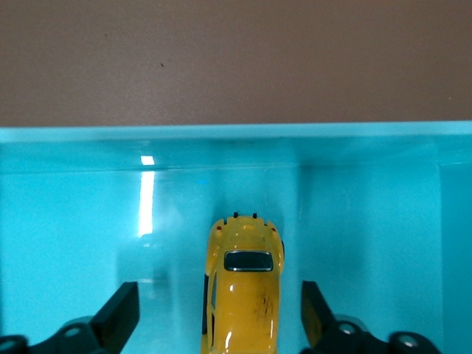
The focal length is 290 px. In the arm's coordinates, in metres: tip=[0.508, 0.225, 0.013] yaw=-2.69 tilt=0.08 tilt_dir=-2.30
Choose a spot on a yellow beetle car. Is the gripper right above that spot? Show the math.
Yellow beetle car: pixel (243, 291)
Going straight down, the gripper lands at: (220, 288)
Error right in the image ≈ 0.011 m
Error up in the image ≈ 0.009 m
Image right, in the arm's axes = (cos(yaw), sin(yaw)) = (cos(-2.69), sin(-2.69)) = (-0.900, -0.436)
Image up, in the arm's axes = (-sin(yaw), cos(yaw)) = (0.436, -0.900)
Move = error right * image right + error up * image up = 0.011 * (-0.900, -0.436) + 0.009 * (0.436, -0.900) = (-0.006, -0.013) m
Target = tip + move = (0.508, 0.225) + (-0.006, -0.013) = (0.502, 0.212) m
Distance to move = sqrt((-0.006)^2 + (-0.013)^2) = 0.014 m
Lined up (within 0.02 m)? 0.014 < 0.02, so yes
